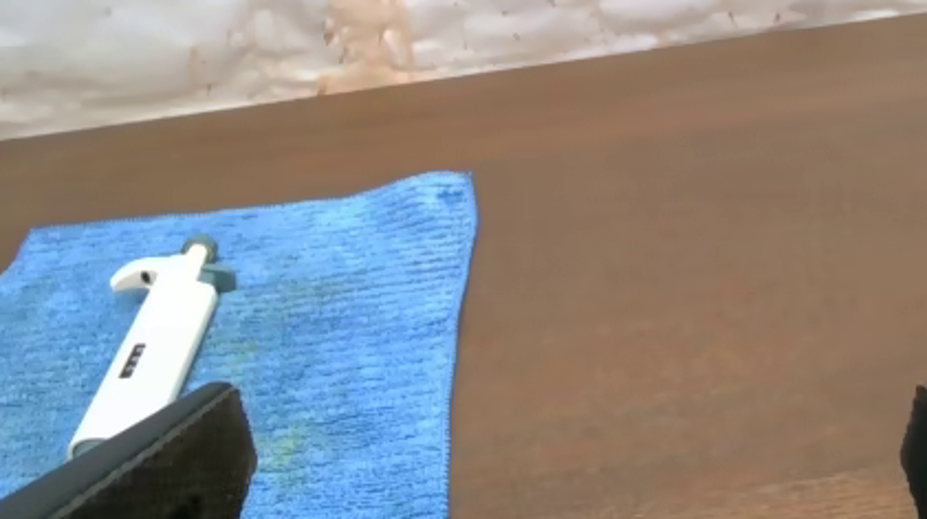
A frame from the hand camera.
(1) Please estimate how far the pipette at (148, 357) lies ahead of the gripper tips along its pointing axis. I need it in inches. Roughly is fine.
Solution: Roughly 7 inches ahead of the tips.
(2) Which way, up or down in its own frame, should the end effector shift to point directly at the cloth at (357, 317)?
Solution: The gripper should go down.
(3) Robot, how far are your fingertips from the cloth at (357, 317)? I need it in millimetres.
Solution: It measures 290 millimetres.
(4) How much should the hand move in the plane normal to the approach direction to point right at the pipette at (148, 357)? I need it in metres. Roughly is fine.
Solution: Go 0.20 metres left and 0.15 metres down.
